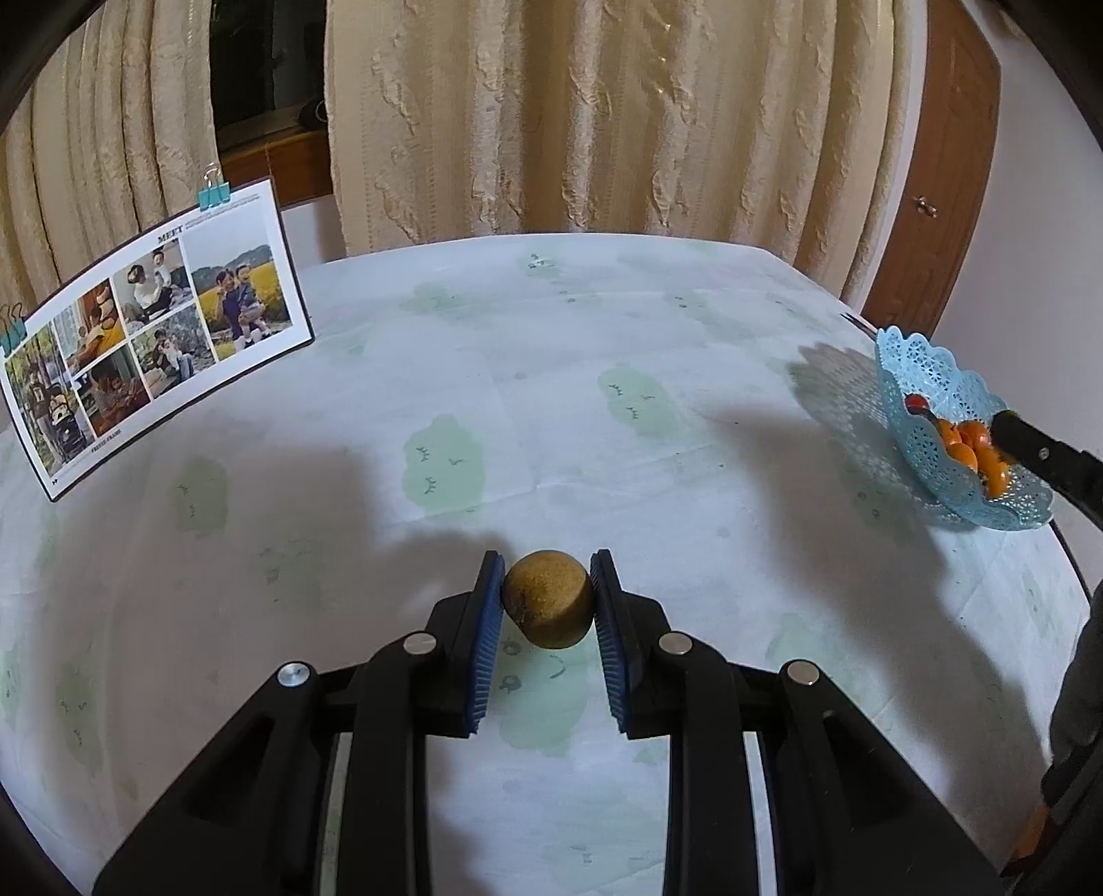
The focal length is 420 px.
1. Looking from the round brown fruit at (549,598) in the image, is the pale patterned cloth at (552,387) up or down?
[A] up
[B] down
[A] up
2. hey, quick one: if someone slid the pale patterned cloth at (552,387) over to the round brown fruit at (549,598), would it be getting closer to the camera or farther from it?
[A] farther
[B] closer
[B] closer
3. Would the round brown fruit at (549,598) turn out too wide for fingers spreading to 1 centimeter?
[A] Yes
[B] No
[A] Yes
